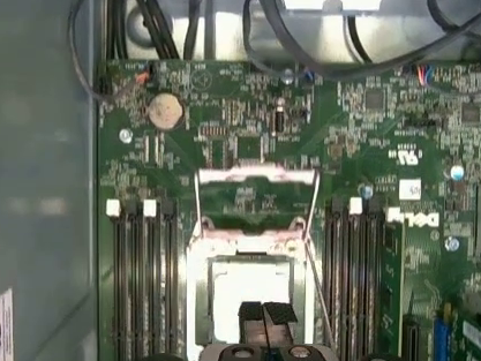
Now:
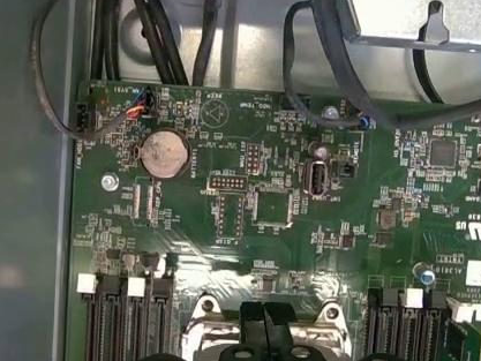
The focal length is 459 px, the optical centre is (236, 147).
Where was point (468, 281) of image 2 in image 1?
[401, 196]
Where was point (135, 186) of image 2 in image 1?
[145, 137]
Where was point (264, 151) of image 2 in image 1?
[240, 106]
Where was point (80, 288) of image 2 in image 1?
[108, 211]
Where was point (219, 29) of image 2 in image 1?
[202, 17]
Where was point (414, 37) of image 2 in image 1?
[320, 8]
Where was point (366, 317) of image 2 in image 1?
[324, 229]
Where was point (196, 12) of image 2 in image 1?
[183, 6]
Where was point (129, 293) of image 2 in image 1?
[145, 214]
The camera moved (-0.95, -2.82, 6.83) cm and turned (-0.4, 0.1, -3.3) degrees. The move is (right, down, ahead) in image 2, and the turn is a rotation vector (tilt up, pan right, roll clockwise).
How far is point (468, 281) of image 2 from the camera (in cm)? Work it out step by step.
In image 1: (401, 196)
Lens distortion: small
Corrected for the turn = (401, 196) rotated by (0.4, -0.1, 3.3) degrees = (397, 202)
Parallax in y = 202 − 281 = -79 px
Pixels from centre = 202 − 147 = 55 px
Depth = (focal length × move down − pixels from centre × move ahead) / parallax = (459 × (-2.82) − 55 × 6.83) / (-79) = (-1294.38 − 375.65) / (-79) = -1670.03 / (-79) = 21.1 cm
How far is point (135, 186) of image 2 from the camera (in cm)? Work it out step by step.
In image 1: (145, 137)
Lens distortion: small
Corrected for the turn = (145, 137) rotated by (0.4, -0.1, 3.3) degrees = (145, 129)
Parallax in y = 129 − 186 = -57 px
Pixels from centre = 129 − 147 = -18 px
Depth = (focal length × move down − pixels from centre × move ahead) / parallax = (459 × (-2.82) − (-18) × 6.83) / (-57) = (-1294.38 − (-122.94)) / (-57) = -1171.44 / (-57) = 20.6 cm
